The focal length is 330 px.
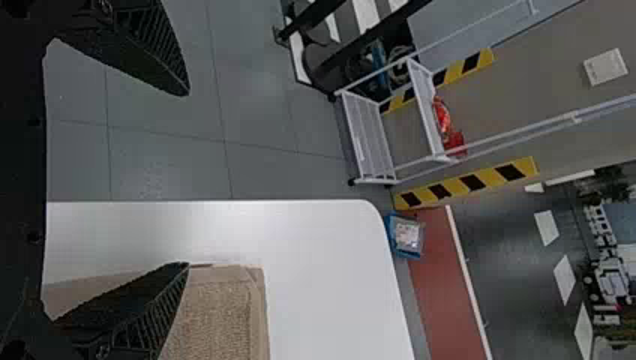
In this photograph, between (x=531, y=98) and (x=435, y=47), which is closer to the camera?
(x=531, y=98)

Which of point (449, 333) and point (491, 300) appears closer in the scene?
point (449, 333)

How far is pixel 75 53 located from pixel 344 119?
4.306ft

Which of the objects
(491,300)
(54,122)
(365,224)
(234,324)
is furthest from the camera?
(491,300)

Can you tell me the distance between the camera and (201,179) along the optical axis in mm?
1147

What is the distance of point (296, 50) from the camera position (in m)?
1.78

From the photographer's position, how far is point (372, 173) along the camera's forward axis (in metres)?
1.85

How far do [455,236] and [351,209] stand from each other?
8.496 ft

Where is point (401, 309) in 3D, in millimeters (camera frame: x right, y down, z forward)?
(98, 155, 382)

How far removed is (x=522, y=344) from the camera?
3.09 m

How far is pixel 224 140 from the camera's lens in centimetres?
126.6

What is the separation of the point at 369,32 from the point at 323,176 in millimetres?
781

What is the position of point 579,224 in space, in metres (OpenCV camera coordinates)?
(7.413, 1.293, 9.105)

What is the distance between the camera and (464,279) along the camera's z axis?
256.0 cm

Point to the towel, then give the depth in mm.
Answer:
(218, 315), 222 mm

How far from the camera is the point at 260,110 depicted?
1.46 m

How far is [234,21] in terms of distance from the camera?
151.7cm

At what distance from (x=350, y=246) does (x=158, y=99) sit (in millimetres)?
1022
